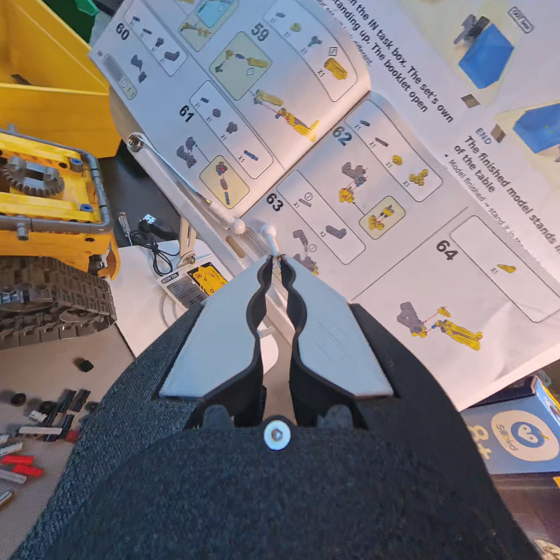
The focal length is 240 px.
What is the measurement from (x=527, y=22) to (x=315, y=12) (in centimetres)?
11.9

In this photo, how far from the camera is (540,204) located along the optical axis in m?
0.137

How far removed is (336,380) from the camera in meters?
0.067

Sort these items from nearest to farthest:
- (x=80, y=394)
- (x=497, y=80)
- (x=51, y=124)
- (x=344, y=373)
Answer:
(x=344, y=373), (x=497, y=80), (x=80, y=394), (x=51, y=124)

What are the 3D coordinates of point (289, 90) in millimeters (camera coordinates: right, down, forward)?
(5, -111, 140)

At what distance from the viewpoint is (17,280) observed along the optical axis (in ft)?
0.515

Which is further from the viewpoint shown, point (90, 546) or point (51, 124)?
point (51, 124)

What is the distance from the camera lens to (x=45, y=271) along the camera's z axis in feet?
0.550

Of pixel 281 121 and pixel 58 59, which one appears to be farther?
pixel 58 59

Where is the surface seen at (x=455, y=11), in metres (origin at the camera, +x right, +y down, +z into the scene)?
(0.101, -0.154, 0.138)

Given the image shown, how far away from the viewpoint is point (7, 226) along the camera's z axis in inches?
5.46

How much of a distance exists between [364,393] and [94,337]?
259 mm

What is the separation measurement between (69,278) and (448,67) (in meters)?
0.291

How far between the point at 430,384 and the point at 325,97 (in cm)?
15.6

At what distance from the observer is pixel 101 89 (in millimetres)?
322

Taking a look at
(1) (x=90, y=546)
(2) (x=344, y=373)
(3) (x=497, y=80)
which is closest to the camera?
(1) (x=90, y=546)

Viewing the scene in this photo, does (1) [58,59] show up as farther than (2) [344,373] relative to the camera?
Yes

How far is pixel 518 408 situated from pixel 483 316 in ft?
0.582

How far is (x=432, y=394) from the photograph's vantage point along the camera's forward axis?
0.063 meters

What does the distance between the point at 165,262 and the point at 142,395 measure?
281mm

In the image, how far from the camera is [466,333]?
0.146 metres

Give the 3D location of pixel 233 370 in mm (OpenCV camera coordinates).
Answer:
(-14, 27, 69)

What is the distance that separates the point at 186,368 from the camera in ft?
0.229
